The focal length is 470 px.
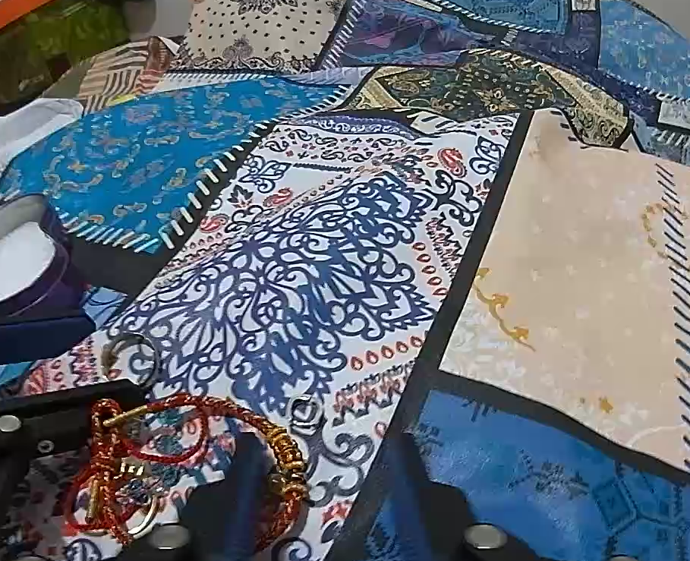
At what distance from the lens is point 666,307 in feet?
0.575

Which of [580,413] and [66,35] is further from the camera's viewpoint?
[66,35]

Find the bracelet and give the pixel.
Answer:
(182,469)

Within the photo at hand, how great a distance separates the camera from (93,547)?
0.102 metres

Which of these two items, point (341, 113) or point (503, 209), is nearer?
point (503, 209)

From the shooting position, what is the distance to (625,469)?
0.377ft

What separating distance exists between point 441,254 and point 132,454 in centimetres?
13.1

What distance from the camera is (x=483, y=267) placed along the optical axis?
17.6 centimetres

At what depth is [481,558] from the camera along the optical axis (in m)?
0.067

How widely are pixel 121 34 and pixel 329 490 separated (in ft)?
6.341

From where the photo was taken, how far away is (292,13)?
1.753 feet

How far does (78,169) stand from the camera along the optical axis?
1.007 feet

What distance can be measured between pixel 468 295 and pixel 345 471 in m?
0.080

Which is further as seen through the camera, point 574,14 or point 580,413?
point 574,14

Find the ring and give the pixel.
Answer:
(129, 355)

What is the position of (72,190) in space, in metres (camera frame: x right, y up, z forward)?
(-0.195, 0.070, 0.295)

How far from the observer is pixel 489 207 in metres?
0.196

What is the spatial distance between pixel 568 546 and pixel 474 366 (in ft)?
0.207

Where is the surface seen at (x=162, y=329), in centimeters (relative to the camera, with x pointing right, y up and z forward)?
(-6.5, -1.6, 15.7)

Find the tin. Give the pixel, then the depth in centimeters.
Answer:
[61, 287], 21.3 centimeters
